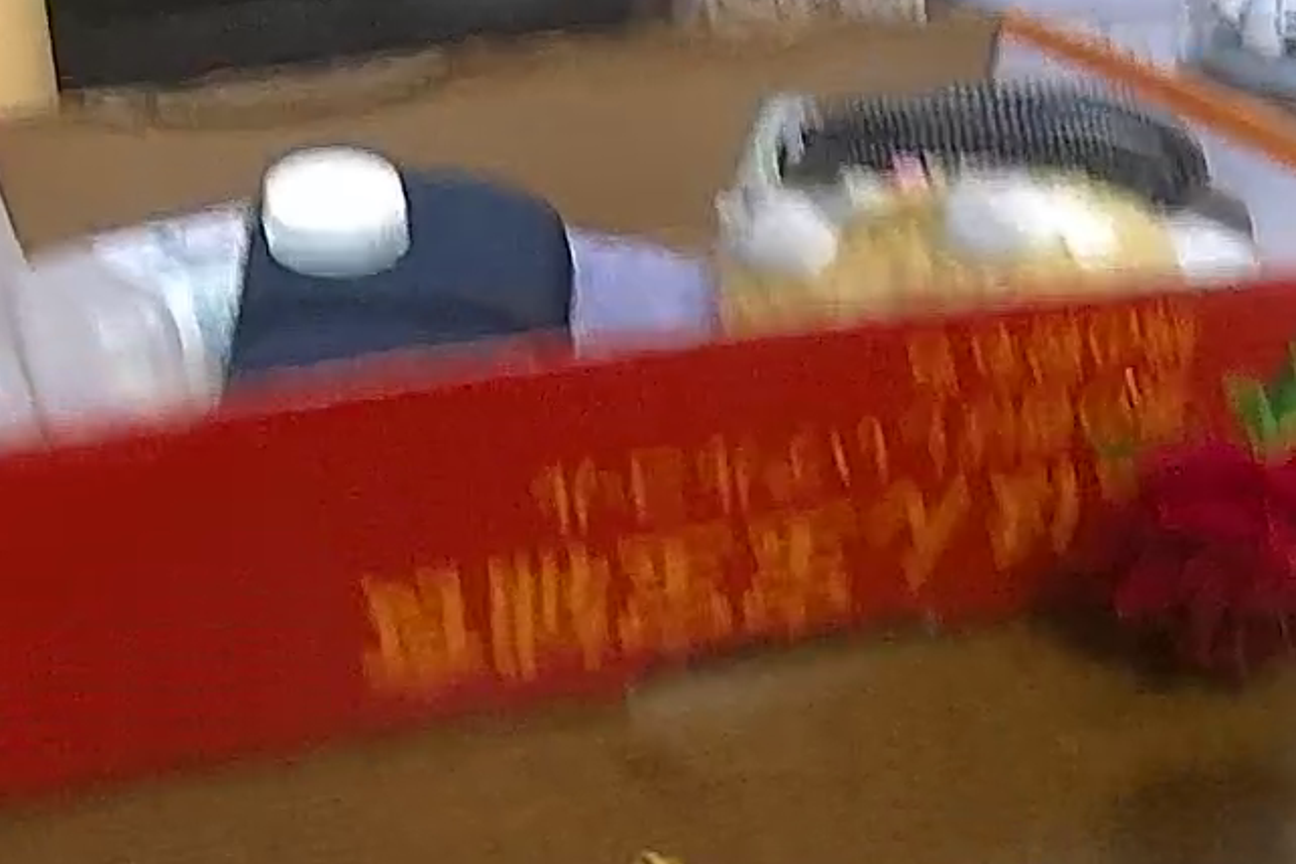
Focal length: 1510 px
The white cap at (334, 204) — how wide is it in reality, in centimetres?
3.0 centimetres
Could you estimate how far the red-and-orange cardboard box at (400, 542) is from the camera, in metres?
0.233 metres
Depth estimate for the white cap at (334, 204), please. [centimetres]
29.8 centimetres
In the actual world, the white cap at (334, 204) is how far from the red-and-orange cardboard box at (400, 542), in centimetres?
9.9 centimetres
